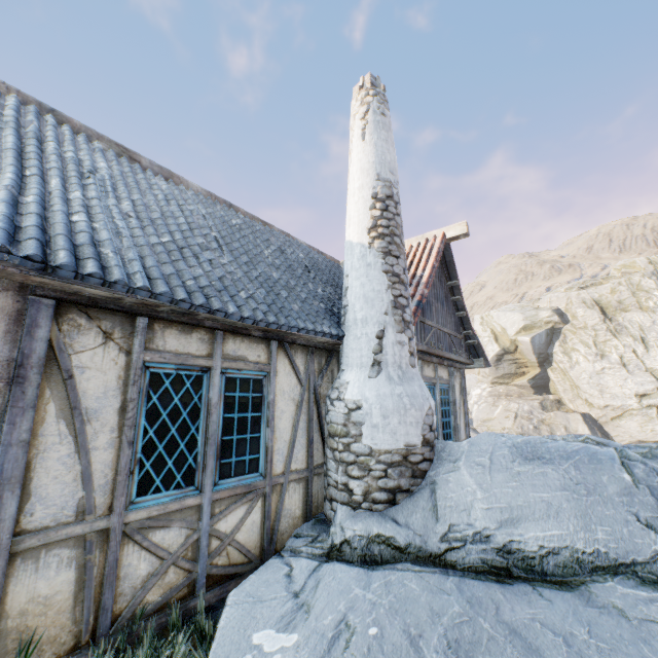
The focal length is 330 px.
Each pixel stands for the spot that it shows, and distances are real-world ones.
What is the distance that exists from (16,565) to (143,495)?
0.89m

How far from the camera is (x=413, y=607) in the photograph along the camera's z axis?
8.80 ft

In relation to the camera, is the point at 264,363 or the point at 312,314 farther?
the point at 312,314

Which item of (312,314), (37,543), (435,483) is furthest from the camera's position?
(312,314)

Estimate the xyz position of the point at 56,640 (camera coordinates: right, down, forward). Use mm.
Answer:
(-2068, 2356, 2492)

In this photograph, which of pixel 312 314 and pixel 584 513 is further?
pixel 312 314

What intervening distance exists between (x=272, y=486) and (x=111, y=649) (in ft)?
6.47

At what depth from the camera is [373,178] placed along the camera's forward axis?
553cm

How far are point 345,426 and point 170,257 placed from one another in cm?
303

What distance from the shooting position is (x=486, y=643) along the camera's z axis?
2.35 m

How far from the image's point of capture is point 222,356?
155 inches

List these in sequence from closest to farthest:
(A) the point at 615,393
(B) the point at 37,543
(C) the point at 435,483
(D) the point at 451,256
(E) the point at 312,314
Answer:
1. (B) the point at 37,543
2. (C) the point at 435,483
3. (E) the point at 312,314
4. (D) the point at 451,256
5. (A) the point at 615,393

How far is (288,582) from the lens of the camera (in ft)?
10.8

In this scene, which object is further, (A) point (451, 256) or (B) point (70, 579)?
(A) point (451, 256)

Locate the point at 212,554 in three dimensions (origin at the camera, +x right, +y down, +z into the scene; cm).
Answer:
(-124, 240, 350)

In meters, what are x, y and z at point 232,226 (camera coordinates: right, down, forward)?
(-1.74, -1.86, 5.97)

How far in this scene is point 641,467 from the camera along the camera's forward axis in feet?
12.5

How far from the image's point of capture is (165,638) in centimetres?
274

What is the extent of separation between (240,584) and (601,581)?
3374 mm

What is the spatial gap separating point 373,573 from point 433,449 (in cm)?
180

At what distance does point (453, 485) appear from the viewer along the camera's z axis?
4.06 metres

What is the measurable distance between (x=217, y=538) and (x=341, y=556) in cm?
143

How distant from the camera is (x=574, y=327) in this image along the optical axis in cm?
3092
